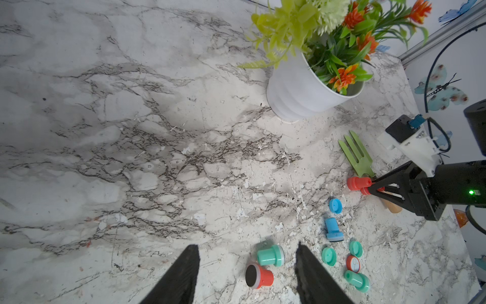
If paint floods the photo upward from the bottom, does the teal cap seen at (x=329, y=257) stay clear of it longer than the blue cap seen at (x=335, y=204)?
A. yes
B. no
Answer: B.
To drag the blue cap seen at (x=335, y=204) toward the centre of the photo, which way should it be pulled, right or left?
A. right
B. left
Answer: B.
Would the blue cap seen at (x=335, y=204) have a bigger row number than the teal cap seen at (x=329, y=257) in an image array where row 0 is the top?
A. no
B. yes
Answer: A.
